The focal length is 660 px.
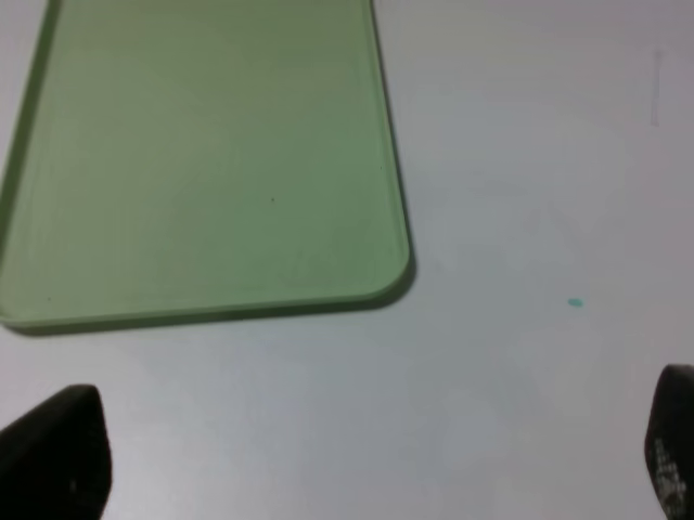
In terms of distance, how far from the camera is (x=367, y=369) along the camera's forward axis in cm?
37.9

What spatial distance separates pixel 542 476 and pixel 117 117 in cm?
37.4

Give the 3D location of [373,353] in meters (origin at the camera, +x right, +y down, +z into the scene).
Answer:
(0.016, 0.056, 0.385)

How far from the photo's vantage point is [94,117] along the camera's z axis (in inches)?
19.20

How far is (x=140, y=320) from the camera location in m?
0.399

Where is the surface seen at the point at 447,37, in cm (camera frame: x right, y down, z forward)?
(8.3, -17.9, 53.9)

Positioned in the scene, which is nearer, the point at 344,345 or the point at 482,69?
the point at 344,345

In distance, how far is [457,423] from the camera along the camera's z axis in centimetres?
36.2

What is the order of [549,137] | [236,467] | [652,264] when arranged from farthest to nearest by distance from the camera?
1. [549,137]
2. [652,264]
3. [236,467]

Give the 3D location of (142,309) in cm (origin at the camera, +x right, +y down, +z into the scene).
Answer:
(-12.3, 3.1, 40.0)

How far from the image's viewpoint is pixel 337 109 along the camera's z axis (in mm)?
490

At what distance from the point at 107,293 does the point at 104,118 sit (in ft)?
0.495

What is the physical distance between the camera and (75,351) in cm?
38.8

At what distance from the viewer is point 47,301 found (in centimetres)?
40.3

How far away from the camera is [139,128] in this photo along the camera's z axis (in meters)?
0.481

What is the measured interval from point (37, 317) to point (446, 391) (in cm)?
24.4

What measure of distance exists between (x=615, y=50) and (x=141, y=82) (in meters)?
0.371

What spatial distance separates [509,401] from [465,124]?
0.213 m

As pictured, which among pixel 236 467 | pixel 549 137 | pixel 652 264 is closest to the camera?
pixel 236 467

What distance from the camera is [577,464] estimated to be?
1.147 feet

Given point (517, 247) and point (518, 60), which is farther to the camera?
point (518, 60)

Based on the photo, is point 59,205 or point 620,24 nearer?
point 59,205

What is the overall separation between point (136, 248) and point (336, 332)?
0.464 ft
